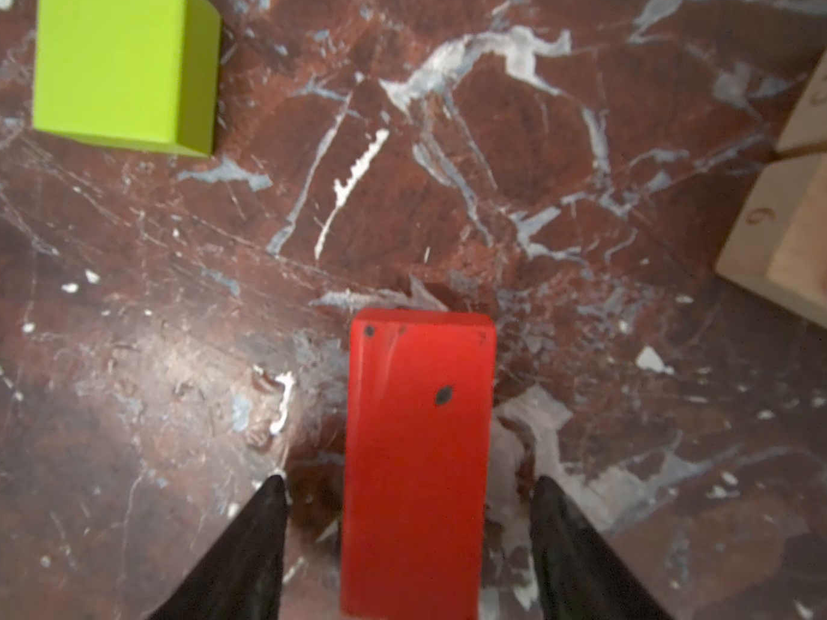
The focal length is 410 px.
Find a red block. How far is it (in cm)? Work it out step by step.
Location: (420, 356)
Opposite edges: (346, 462), (486, 469)
Size in pixels = sqrt((486 - 346)**2 + (469 - 462)**2) = 140 px
Actual size ~ 2.9 cm
Distance from the camera = focal length * actual size / size in pixels = 410 * 2.9 / 140 = 8.5 cm
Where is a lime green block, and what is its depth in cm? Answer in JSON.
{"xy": [128, 28], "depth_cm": 8.0}
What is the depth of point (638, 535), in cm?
9.7
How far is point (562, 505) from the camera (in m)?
0.082
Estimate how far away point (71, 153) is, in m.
0.097
